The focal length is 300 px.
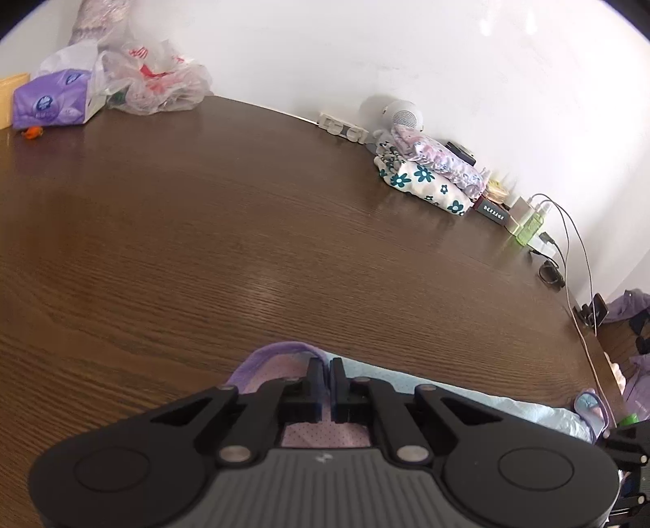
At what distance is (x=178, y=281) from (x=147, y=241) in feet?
0.151

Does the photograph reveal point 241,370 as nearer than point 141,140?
Yes

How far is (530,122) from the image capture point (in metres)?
0.529

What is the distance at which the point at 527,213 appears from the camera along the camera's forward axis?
0.601 meters

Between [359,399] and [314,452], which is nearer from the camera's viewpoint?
[314,452]

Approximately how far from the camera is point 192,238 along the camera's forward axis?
215mm

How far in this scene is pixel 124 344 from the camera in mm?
141

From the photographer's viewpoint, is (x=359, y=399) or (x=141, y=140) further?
(x=141, y=140)

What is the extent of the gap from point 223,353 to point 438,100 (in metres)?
0.656

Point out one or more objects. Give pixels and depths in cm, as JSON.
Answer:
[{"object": "brown table", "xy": [203, 227], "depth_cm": 22.8}, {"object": "garment", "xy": [280, 352], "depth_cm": 17.5}]

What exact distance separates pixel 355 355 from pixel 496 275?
32.2 cm

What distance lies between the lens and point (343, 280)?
0.824ft

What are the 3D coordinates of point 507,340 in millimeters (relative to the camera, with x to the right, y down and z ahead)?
(209, 53, 299)

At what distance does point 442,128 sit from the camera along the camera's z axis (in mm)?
575

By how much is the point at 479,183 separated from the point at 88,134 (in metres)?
0.587

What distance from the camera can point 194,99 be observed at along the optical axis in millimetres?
398

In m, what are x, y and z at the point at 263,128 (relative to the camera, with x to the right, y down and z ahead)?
(-0.101, -0.268, 0.433)

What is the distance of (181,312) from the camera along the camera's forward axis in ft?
0.560
